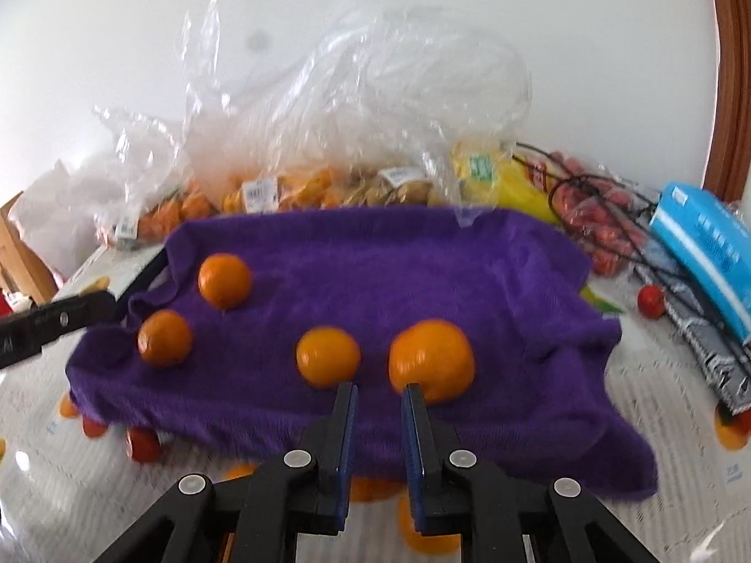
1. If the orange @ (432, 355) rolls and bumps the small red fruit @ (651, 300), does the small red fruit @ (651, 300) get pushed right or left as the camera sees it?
Right
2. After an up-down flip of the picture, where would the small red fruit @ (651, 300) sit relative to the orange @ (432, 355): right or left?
Right
